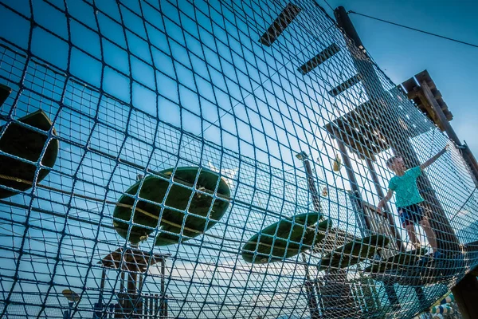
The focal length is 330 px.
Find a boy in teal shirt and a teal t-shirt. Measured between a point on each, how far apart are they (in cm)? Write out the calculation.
Boy in teal shirt: at (410, 199), depth ≈ 392.3 cm
Teal t-shirt: at (406, 187), depth ≈ 389.1 cm
Offset across the image ≈ 15.8 cm
Depth offset = 392.3 - 389.1 = 3.2 cm
Total distance = √(offset across the image² + depth offset²) = √(15.8² + 3.2²) = 16.1 cm
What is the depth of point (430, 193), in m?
4.196
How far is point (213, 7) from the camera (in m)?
2.600
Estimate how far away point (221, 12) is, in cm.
263.1
